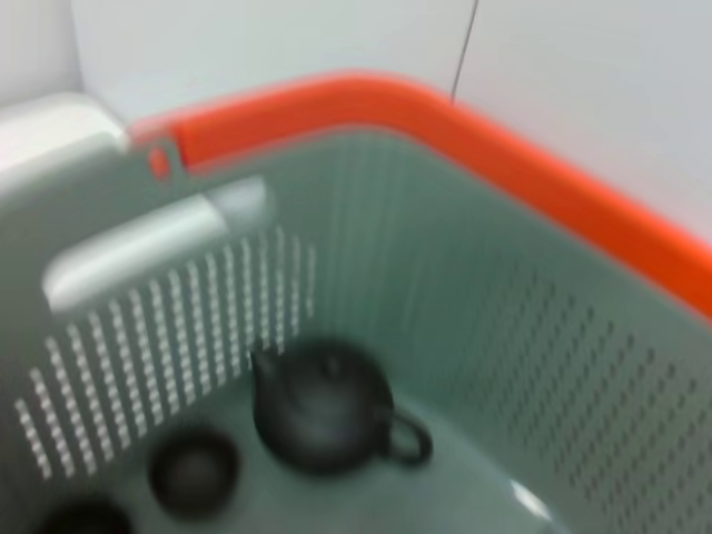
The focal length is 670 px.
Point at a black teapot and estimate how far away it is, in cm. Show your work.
Position in the image: (327, 416)
Edge pixels: (253, 412), (392, 400)
Size in the image = √((392 - 253)² + (412 - 400)²) = 140 px
Real size ≈ 8.0 cm
Depth = focal length × real size / size in the image = 670 × 8.0 / 140 = 38.3 cm
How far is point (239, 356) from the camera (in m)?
0.390
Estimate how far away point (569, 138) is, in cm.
30.2
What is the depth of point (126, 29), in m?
0.533
